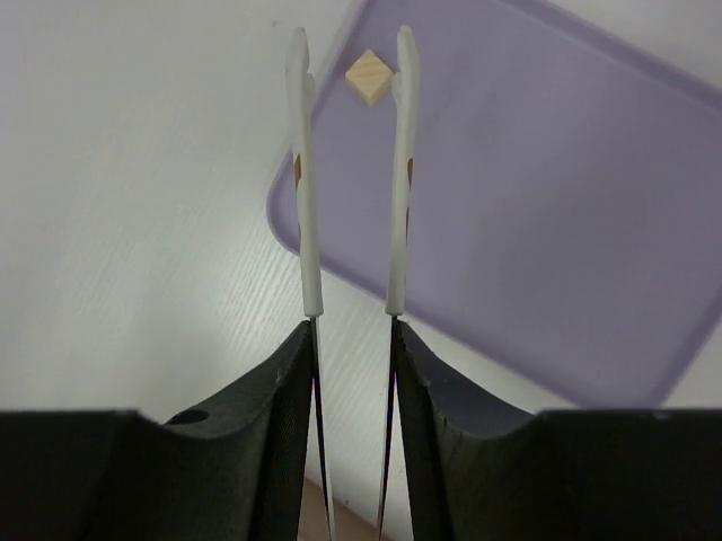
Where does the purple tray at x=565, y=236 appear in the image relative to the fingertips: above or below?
Above.
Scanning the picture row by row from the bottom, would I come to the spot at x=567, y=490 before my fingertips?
Yes.
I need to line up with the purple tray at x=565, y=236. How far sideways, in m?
0.142 m to the right.
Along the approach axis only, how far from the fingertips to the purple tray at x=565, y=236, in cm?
12.8 cm.
